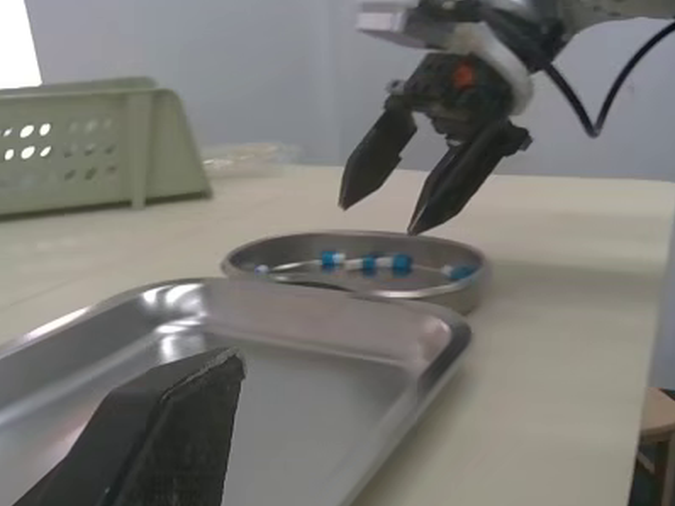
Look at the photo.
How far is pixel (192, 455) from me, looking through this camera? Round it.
8 centimeters.
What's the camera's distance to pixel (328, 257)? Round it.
49 centimeters.
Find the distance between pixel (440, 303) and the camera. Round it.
38 centimeters.
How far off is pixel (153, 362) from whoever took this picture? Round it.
37 centimeters.
